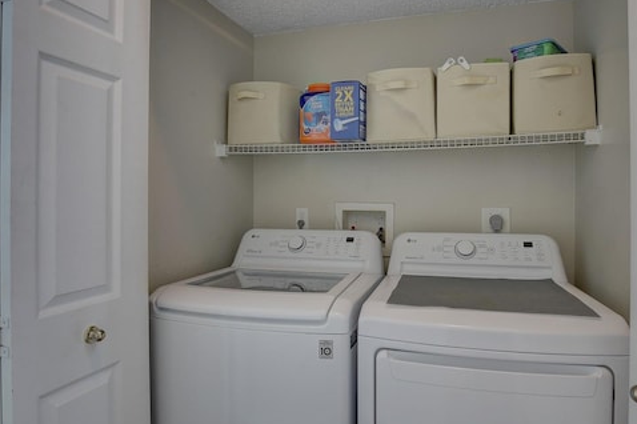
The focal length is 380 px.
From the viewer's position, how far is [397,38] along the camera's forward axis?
201 centimetres

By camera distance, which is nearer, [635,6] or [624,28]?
[635,6]

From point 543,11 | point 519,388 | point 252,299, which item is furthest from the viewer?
point 543,11

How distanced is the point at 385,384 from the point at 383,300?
10.2 inches

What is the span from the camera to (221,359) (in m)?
1.37

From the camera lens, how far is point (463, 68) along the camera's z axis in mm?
1561

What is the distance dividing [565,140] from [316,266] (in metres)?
1.20

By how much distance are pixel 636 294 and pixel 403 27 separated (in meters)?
1.70

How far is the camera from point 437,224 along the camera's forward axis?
1.97 m

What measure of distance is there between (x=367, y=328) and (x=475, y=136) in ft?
3.06

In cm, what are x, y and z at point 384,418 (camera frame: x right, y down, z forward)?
(21, 64, 121)

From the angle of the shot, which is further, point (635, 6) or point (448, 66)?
point (448, 66)

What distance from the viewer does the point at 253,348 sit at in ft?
4.35

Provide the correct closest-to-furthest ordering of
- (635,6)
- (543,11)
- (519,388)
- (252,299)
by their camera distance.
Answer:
(635,6) → (519,388) → (252,299) → (543,11)

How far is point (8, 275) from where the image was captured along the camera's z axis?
984 mm

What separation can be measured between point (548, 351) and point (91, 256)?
4.39 feet

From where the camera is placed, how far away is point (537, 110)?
148cm

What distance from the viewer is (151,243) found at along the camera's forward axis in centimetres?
161

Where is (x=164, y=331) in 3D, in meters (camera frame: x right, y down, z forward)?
(-0.55, 0.43, 1.45)

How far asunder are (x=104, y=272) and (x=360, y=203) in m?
1.27

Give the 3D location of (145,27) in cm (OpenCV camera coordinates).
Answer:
(-59, -64, 133)

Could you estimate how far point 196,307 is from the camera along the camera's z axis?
140 cm

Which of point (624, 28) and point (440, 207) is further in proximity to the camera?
point (440, 207)
